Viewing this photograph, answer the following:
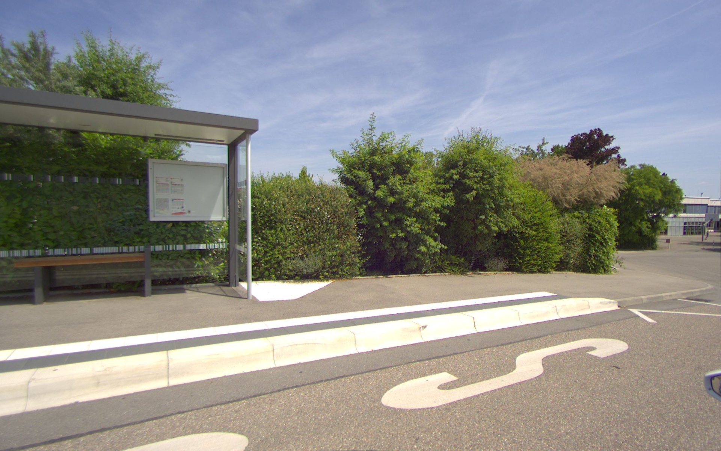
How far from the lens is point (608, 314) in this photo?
6519 millimetres

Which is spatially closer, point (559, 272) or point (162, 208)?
point (162, 208)

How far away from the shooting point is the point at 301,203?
7718mm

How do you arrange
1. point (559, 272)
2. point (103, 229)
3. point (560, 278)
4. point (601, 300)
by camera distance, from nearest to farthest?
point (103, 229) → point (601, 300) → point (560, 278) → point (559, 272)

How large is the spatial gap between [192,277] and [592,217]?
1259cm

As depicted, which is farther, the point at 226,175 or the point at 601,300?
the point at 601,300

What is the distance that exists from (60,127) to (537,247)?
11654 mm

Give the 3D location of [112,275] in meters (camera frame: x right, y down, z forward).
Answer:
(-4.07, 0.74, 5.99)

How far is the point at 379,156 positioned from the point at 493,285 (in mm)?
3850

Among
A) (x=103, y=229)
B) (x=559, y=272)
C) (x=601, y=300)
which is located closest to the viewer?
(x=103, y=229)

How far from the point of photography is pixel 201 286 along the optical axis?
6.50 meters

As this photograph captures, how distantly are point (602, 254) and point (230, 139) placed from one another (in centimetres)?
1300

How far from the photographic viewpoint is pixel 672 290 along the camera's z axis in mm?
8891

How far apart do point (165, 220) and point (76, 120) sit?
186 centimetres

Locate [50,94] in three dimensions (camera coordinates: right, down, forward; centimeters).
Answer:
(-351, -143, 414)

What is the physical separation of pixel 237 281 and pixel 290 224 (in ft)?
4.81

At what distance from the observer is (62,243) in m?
5.58

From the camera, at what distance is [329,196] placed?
8000 mm

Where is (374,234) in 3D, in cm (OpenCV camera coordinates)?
(26, 14, 877)

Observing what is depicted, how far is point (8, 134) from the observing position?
6508 millimetres

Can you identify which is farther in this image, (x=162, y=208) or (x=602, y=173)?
(x=602, y=173)

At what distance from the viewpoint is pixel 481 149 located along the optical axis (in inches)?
420

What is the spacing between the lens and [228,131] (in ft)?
21.1
